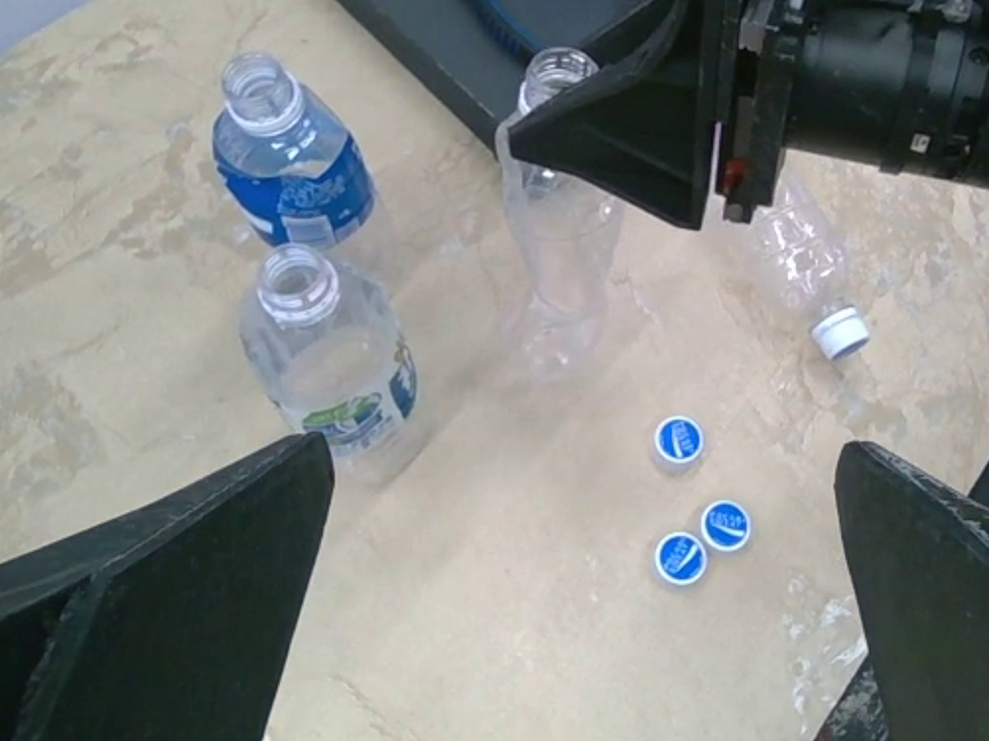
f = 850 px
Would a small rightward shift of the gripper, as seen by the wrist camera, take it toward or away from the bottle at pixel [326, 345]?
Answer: Away from
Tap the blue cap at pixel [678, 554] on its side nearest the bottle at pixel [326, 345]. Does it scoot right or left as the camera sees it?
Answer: Right
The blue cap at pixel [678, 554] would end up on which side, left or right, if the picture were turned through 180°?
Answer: Left
